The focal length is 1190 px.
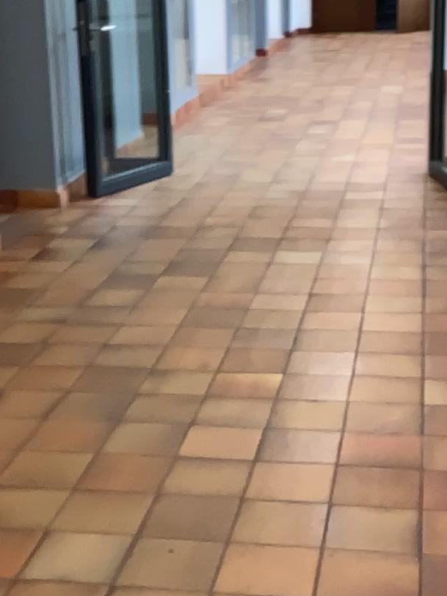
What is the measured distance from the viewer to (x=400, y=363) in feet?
14.4

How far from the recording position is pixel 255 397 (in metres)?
4.12

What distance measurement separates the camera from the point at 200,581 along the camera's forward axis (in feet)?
9.73

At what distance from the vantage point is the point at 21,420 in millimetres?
3977

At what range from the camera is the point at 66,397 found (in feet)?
13.6

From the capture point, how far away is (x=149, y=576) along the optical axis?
2.99 m
